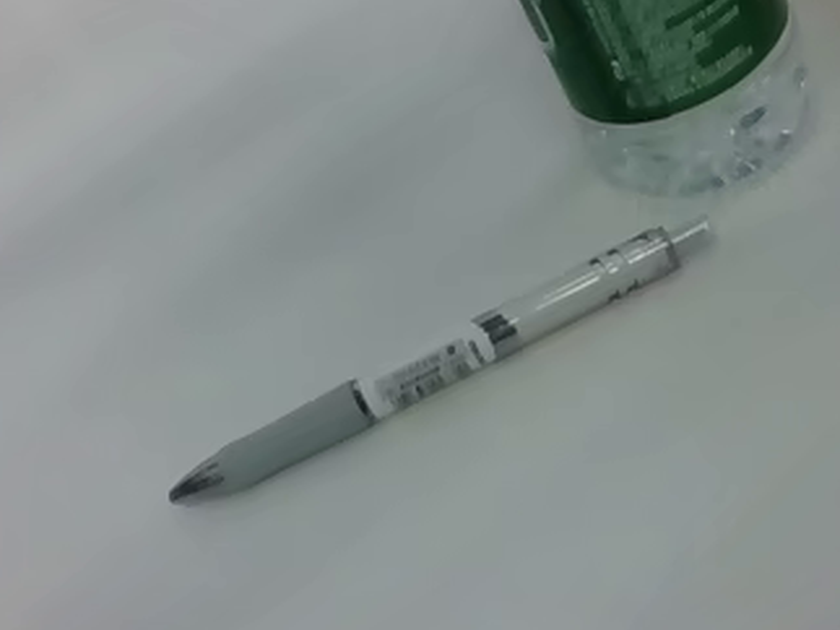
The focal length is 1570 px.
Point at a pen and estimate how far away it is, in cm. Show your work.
Location: (648, 256)
Edges: (171, 501), (709, 227)
Size in pixels = sqrt((709 - 171)**2 + (501 - 227)**2) = 604 px
Actual size ~ 15.0 cm
Depth = focal length * actual size / size in pixels = 1570 * 15.0 / 604 = 39.0 cm
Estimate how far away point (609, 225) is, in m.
0.405
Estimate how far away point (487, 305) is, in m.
0.402
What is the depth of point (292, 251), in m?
0.459
